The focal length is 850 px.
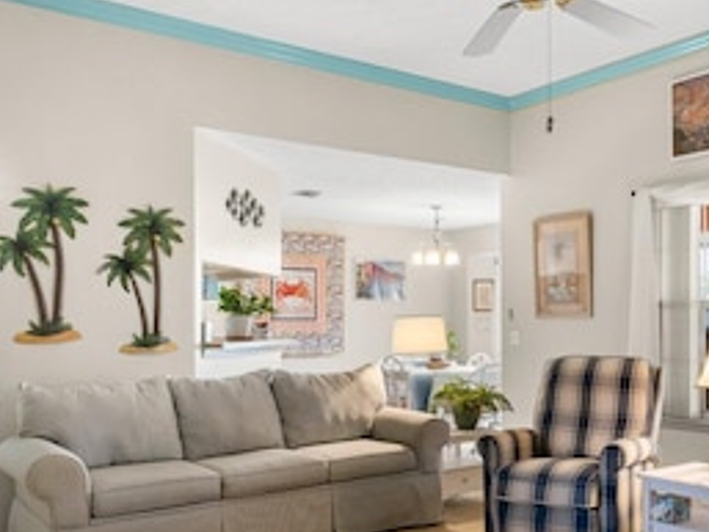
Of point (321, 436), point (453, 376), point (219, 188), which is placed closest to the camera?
point (321, 436)

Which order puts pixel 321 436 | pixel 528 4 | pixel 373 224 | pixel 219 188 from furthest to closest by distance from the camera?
pixel 373 224, pixel 219 188, pixel 321 436, pixel 528 4

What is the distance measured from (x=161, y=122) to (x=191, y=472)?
2.07 m

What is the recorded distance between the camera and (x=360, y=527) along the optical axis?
447cm

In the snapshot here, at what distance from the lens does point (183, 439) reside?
4.64 meters

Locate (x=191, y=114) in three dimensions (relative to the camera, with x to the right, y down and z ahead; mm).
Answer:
(-880, -849, 5294)

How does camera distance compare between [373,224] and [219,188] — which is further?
[373,224]

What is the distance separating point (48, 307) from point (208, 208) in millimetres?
1189

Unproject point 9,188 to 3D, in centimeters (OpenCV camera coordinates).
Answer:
(-168, -36, 481)

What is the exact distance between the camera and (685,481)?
11.5 feet

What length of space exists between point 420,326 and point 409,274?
5.07 m

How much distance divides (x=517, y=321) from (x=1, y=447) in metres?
3.49

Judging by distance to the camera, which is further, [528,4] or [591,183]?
[591,183]

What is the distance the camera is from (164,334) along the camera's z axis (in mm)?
5128

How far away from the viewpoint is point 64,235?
4.93 m

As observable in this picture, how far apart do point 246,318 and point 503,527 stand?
3166 millimetres

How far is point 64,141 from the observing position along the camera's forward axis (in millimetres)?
4953

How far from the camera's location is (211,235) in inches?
224

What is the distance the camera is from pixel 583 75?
5.75m

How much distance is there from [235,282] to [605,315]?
13.1 feet

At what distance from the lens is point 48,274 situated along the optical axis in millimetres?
4884

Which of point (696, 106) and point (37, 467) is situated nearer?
point (37, 467)

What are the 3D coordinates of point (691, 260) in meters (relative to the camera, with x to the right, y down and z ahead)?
(2.08, -0.04, 4.99)
